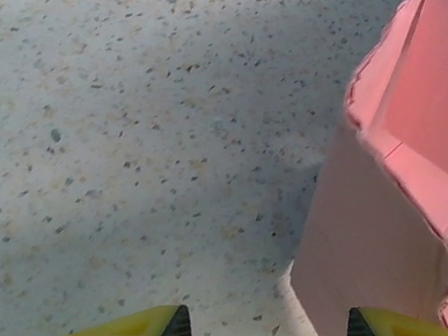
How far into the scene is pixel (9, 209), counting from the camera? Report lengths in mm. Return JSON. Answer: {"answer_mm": 166}
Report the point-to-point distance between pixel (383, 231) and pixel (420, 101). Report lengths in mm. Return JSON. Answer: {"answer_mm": 46}
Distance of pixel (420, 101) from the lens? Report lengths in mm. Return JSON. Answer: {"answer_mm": 121}
